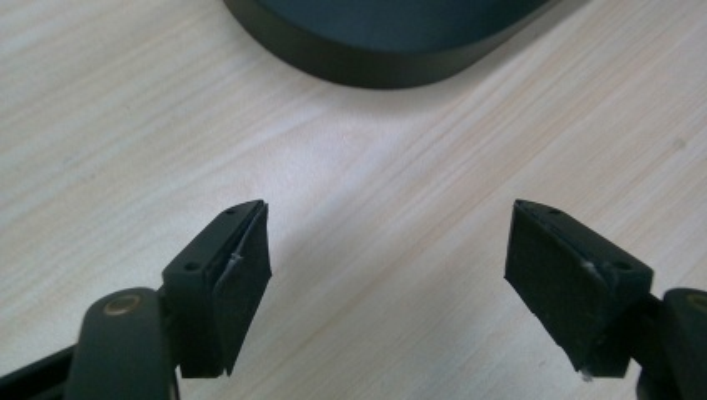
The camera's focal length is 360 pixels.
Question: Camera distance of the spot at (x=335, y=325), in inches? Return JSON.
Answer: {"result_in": 5.5}

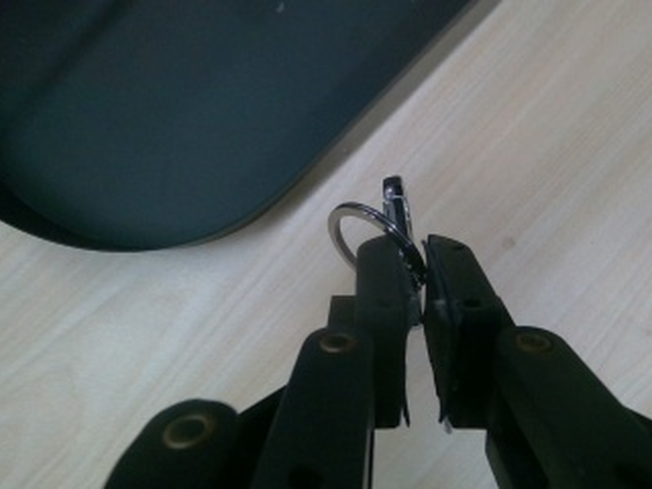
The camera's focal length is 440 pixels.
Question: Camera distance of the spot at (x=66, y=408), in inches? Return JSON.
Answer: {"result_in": 7.6}

